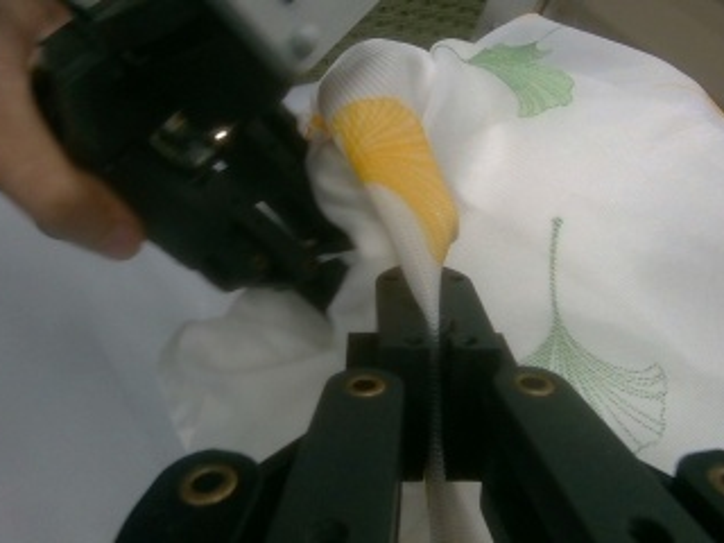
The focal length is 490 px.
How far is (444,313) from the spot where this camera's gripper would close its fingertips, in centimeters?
2.4

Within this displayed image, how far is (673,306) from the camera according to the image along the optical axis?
167 millimetres

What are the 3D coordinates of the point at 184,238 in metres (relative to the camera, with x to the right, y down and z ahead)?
(-0.053, -0.010, 0.148)

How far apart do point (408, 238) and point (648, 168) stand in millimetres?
129

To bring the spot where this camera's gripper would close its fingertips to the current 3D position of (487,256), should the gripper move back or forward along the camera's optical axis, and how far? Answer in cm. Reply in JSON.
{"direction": "forward", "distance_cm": 5.3}

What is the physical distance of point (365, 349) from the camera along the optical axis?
0.087 metres

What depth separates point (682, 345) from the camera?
0.534 ft

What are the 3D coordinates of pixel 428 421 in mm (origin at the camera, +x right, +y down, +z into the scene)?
(11, 25, 80)

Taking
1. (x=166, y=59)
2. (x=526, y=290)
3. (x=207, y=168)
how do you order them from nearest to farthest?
(x=166, y=59), (x=207, y=168), (x=526, y=290)

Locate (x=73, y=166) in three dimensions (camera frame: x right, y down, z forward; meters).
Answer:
(-0.075, -0.027, 0.128)

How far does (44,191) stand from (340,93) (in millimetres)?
78

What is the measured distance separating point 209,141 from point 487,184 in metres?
0.093

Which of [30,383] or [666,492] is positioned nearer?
[666,492]

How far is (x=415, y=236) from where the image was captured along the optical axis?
104mm

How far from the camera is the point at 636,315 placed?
6.50 inches

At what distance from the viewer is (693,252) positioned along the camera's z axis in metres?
0.172

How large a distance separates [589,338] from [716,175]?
8.4 cm

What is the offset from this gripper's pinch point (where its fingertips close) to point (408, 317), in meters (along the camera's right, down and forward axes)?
(-0.003, 0.002, -0.024)

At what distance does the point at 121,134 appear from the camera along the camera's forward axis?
127mm

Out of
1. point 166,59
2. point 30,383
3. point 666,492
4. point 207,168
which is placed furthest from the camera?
point 30,383

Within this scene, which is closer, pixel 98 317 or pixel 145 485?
pixel 145 485

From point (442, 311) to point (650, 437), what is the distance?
0.108 metres

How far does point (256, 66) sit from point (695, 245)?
16.0 cm

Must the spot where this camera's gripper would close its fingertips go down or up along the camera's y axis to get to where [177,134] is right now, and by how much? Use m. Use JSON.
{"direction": "up", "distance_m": 0.043}

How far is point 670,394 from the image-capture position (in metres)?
0.159

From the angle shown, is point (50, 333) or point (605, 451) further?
point (50, 333)

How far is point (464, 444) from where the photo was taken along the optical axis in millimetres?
79
